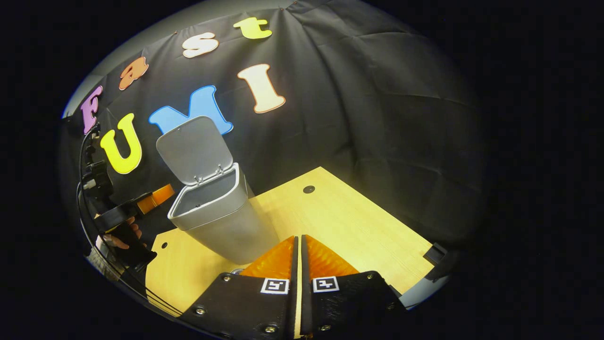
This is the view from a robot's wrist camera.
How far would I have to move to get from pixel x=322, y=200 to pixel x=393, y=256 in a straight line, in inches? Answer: 14.9in
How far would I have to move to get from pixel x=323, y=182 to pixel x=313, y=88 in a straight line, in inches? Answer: 23.3in
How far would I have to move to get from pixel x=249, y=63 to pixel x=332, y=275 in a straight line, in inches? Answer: 35.6in
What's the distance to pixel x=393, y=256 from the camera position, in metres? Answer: 0.304m
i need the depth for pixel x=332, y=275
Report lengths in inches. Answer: 2.9in
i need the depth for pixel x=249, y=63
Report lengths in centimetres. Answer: 54.6cm
